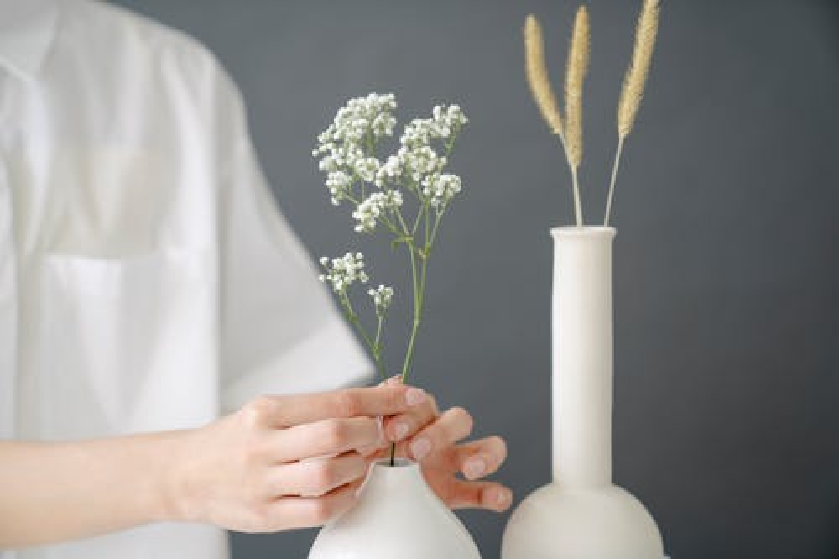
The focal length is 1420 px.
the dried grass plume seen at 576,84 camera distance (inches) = 33.9
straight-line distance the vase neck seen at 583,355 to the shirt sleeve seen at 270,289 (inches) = 10.7
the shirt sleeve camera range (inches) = 41.1
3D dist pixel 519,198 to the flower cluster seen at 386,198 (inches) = 21.6
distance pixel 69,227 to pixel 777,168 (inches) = 26.0
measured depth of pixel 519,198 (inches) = 51.5
